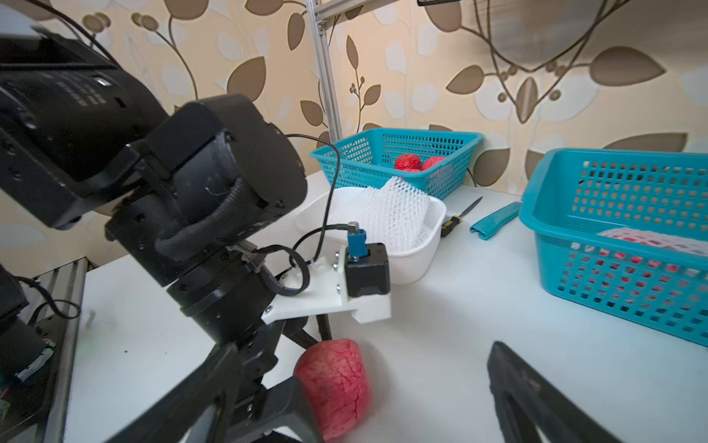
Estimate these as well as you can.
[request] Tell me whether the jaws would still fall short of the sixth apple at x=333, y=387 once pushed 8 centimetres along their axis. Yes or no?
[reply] No
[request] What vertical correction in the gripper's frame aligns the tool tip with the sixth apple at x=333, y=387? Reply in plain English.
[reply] For the arm to point straight at the sixth apple at x=333, y=387, its up/down shift in gripper coordinates is 122 millimetres down.
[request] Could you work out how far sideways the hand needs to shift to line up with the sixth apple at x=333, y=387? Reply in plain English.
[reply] The sideways correction needed to align the end effector with the sixth apple at x=333, y=387 is 23 millimetres to the left.
